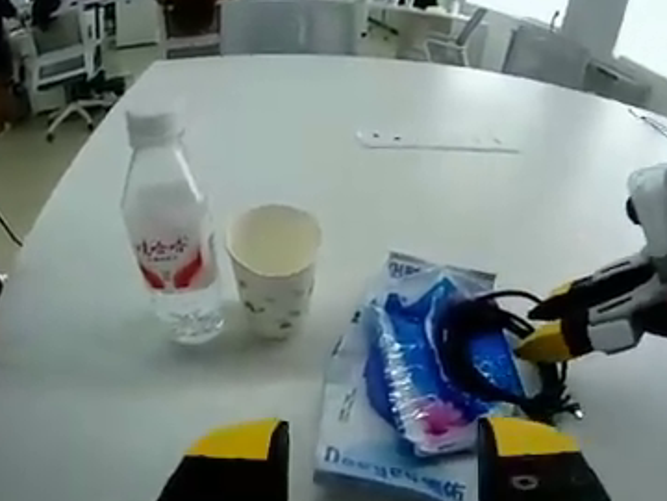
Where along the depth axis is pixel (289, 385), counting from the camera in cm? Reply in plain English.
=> 26.2cm, roughly.
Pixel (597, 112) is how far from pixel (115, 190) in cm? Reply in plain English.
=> ~133.4cm
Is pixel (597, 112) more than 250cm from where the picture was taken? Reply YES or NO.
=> NO
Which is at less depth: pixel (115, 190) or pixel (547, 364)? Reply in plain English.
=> The nearer one is pixel (547, 364).
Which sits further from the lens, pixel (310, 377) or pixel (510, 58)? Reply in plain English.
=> That's pixel (510, 58).
